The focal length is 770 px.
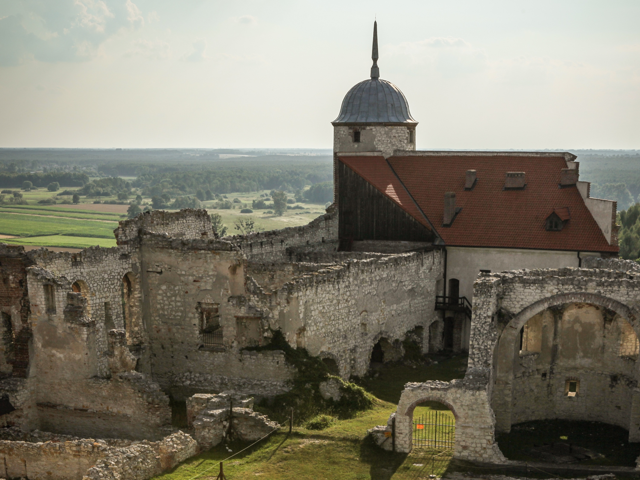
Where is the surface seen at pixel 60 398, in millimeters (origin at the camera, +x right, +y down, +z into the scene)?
(-8887, 5440, 26741)

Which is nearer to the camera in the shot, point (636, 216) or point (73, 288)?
point (73, 288)

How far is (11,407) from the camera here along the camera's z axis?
26.2 m

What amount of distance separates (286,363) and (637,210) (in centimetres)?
5691

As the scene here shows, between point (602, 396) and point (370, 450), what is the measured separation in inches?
401

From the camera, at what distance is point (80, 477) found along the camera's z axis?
2222 centimetres

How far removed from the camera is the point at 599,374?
93.4ft

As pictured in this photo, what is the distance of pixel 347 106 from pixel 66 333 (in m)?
23.4

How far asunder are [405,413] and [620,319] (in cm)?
987

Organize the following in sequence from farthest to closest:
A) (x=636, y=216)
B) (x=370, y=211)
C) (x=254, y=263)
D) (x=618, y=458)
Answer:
(x=636, y=216) > (x=370, y=211) > (x=254, y=263) > (x=618, y=458)

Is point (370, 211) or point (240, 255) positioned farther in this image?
point (370, 211)

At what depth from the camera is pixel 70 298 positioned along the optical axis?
25735 mm

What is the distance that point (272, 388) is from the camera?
27.7 metres

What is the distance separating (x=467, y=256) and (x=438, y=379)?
7563 mm

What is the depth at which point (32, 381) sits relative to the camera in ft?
87.9

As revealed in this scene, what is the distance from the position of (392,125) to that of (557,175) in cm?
941

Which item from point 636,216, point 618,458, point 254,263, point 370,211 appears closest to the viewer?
point 618,458

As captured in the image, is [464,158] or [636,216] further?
[636,216]

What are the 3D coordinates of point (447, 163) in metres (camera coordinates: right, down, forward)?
(6.94, -4.20, 41.83)

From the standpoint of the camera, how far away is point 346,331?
102 feet

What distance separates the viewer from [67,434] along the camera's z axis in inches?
1060

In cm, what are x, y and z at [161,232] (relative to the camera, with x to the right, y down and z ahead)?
(-660, -33, 3233)

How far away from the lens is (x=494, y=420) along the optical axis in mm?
23975
